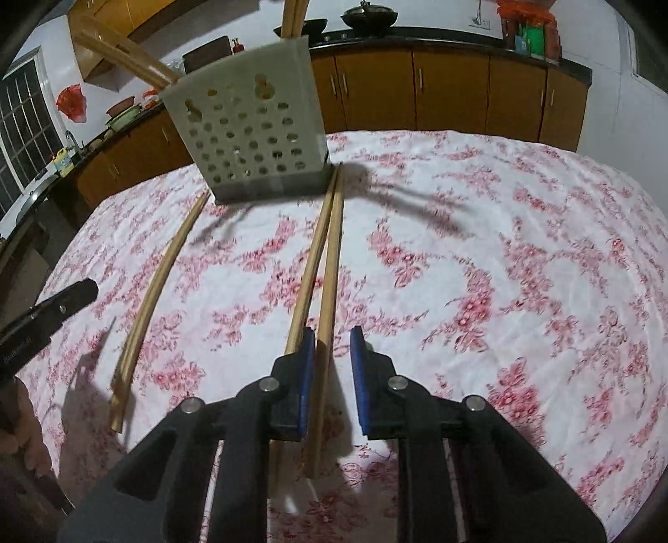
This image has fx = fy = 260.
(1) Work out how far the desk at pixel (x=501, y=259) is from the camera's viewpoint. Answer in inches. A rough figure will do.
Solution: Approx. 6 inches
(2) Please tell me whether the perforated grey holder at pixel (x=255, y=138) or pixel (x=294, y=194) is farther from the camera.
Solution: Pixel (x=294, y=194)
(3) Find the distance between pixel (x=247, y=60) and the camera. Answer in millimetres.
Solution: Approx. 130 millimetres
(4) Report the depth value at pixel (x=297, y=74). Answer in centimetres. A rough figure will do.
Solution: Approx. 14 centimetres
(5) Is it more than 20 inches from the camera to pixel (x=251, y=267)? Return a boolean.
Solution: False
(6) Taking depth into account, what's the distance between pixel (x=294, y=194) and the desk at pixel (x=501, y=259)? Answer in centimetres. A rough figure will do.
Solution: Approx. 19 centimetres
